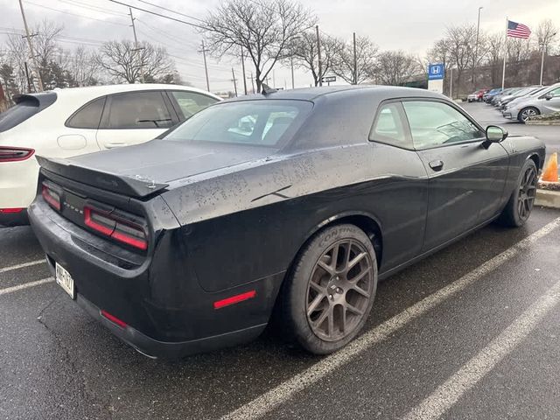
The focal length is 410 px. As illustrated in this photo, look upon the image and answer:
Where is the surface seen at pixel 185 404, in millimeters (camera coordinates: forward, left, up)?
(1987, 460, -953)

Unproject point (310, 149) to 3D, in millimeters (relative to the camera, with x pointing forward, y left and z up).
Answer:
(2264, -168, 339)

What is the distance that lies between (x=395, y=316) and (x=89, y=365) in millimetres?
1918

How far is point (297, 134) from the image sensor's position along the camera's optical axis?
7.62 feet

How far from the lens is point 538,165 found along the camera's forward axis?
14.6ft

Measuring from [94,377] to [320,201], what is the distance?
1.54m

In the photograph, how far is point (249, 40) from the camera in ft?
112

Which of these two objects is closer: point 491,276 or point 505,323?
point 505,323

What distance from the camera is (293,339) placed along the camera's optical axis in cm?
221

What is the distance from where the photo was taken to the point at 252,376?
7.16 ft

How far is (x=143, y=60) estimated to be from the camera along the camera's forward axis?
55562mm

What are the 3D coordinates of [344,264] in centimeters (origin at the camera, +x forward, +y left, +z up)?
(234, -37, -32)

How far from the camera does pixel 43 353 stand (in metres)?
2.42

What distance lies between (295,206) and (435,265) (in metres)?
2.03

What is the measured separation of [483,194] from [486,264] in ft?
1.97

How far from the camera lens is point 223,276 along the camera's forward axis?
1797 millimetres

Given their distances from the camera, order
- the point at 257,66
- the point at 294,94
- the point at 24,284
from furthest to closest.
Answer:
the point at 257,66
the point at 24,284
the point at 294,94

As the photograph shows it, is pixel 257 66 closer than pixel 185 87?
No

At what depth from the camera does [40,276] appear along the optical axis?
3525 millimetres

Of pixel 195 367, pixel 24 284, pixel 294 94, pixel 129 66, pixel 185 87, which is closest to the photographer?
pixel 195 367

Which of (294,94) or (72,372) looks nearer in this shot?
(72,372)

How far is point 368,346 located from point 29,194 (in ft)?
10.9

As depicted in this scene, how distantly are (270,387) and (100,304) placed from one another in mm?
956
